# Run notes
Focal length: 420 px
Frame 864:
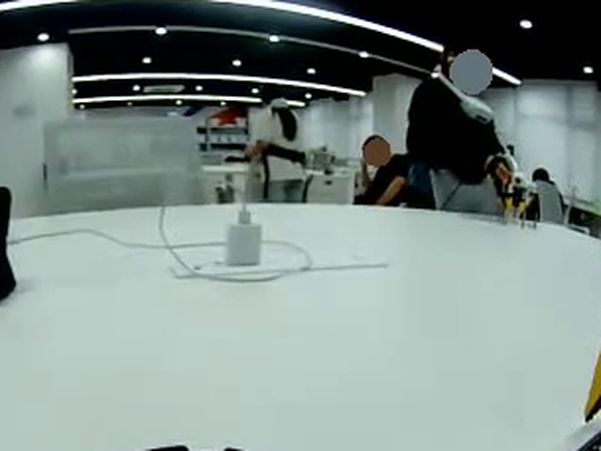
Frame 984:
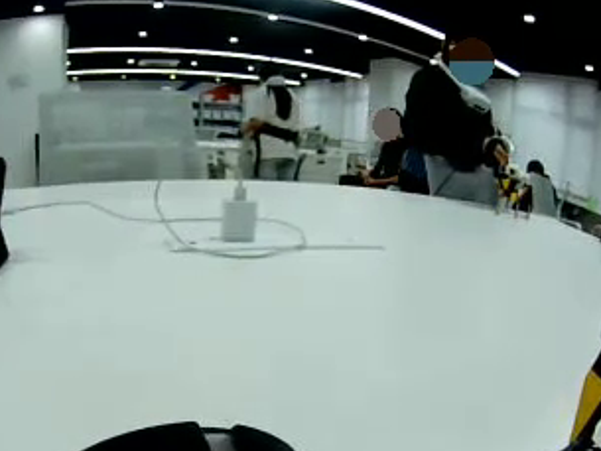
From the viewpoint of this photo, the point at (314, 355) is 0.3 metres away.
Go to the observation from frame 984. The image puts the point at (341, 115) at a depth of 6.2 metres.
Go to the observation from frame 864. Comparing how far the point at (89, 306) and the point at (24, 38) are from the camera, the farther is the point at (24, 38).
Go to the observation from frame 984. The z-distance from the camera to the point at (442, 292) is 0.5 metres.
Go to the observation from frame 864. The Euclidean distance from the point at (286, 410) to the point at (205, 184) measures 1.1 metres.
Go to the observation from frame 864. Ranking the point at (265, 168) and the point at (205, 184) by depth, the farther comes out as the point at (265, 168).
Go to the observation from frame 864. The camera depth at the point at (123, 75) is 5.1 metres.
